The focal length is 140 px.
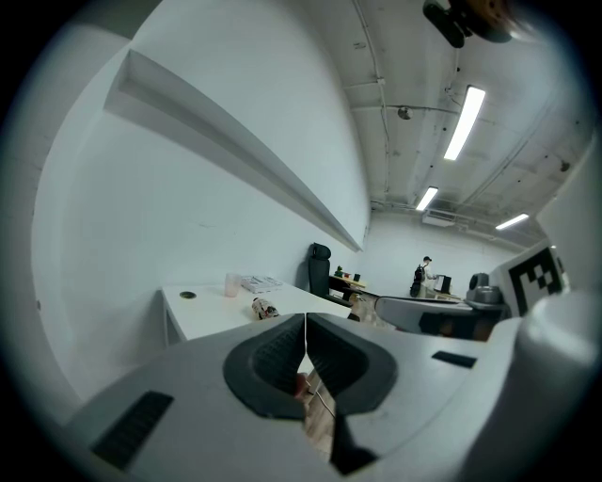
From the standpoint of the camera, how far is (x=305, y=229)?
1.38m

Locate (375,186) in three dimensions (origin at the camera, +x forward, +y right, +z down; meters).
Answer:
(3.412, 1.958, -1.462)

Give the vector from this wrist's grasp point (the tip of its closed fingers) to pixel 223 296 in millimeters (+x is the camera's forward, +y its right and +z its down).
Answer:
(463, -367, 195)

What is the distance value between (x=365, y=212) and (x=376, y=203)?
1168mm

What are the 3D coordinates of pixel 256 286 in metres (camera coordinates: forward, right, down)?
(0.731, -0.251, 0.246)

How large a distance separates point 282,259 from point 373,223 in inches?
175.80

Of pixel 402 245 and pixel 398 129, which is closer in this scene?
pixel 398 129

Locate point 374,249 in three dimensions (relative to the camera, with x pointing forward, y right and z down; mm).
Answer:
(4483, 2442, 286)

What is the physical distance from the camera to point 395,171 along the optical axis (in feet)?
9.12

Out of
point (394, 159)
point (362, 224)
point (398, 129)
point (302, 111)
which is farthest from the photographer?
point (362, 224)

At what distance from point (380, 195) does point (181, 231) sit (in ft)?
14.67

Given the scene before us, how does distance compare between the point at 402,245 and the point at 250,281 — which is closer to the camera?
the point at 250,281

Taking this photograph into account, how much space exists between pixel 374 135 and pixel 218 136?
2.48 metres

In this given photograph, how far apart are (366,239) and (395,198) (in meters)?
1.65

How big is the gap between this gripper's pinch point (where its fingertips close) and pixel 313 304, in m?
0.74

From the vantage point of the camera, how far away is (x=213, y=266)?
0.65 meters

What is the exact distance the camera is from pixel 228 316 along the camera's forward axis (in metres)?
0.43

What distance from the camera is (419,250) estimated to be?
384.2 centimetres

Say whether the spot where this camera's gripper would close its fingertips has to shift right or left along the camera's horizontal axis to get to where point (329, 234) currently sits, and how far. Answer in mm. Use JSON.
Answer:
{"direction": "right", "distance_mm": 378}

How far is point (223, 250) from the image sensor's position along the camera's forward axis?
27.33 inches

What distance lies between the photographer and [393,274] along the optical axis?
407.7 centimetres

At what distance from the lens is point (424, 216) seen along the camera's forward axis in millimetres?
3597

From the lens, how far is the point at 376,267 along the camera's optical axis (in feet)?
14.28

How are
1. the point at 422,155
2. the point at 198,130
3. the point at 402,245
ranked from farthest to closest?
the point at 402,245
the point at 422,155
the point at 198,130

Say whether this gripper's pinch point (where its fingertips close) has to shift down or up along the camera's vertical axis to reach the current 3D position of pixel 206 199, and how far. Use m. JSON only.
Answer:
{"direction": "up", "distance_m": 0.249}

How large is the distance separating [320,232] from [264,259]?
89.1 centimetres

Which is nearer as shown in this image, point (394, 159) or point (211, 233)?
point (211, 233)
